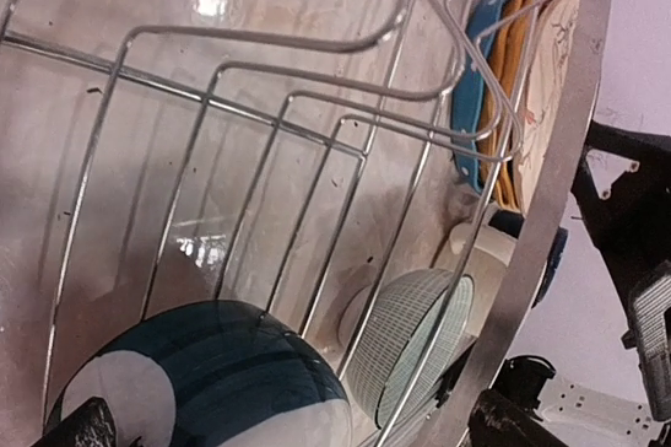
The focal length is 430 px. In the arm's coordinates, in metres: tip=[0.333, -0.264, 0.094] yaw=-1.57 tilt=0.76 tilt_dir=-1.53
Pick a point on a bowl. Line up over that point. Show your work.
Bowl: at (211, 403)
Where the gripper would land: (246, 386)
Error right in the picture: about -0.011 m
Error up in the picture: about 0.001 m
Picture right, in the arm's axes = (cos(yaw), sin(yaw)) = (cos(-1.57), sin(-1.57)) = (0.001, -1.000)
Picture up, in the arm's axes = (-sin(yaw), cos(yaw)) = (1.000, 0.001)
Move = error right * picture right + error up * picture up = -0.011 * (0.001, -1.000) + 0.001 * (1.000, 0.001) = (0.001, 0.011) m
New position = tip + move = (0.333, -0.264) + (0.001, 0.011) = (0.334, -0.253) m
Distance to move = sqrt(0.001^2 + 0.011^2) = 0.011 m
Lined up already (within 0.02 m)? 0.011 < 0.02, so yes
